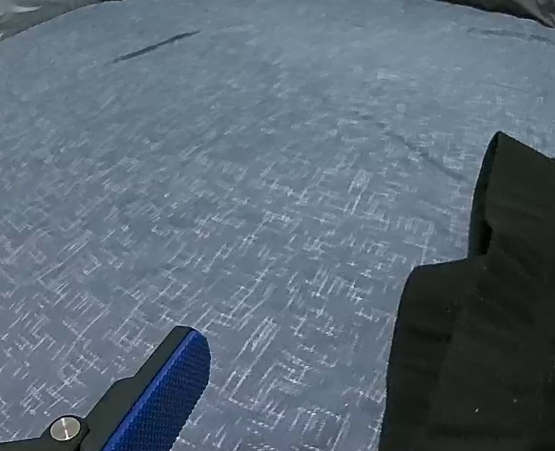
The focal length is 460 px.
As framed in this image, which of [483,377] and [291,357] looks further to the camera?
[291,357]

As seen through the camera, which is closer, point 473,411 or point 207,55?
point 473,411

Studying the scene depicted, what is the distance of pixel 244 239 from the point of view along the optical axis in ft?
0.933

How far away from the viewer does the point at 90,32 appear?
654 mm

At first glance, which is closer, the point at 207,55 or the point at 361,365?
the point at 361,365

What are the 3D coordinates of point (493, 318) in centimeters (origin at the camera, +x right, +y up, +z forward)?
(9.8, -4.5, 19.2)

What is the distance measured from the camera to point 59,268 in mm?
261

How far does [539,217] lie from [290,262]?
0.148 m

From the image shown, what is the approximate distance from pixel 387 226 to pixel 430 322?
3.90 inches

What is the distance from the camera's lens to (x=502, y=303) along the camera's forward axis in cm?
19.6

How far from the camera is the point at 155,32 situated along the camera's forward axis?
0.646 meters

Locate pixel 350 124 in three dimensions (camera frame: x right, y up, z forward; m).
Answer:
(0.064, 0.091, 0.404)

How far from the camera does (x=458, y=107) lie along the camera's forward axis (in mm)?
438

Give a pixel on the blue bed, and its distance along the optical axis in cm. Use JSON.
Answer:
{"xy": [170, 172], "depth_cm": 34.2}

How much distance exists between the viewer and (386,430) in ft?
0.559

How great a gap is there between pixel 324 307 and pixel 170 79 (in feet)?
1.161

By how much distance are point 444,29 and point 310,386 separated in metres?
0.671

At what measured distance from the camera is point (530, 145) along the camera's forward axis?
1.234 feet
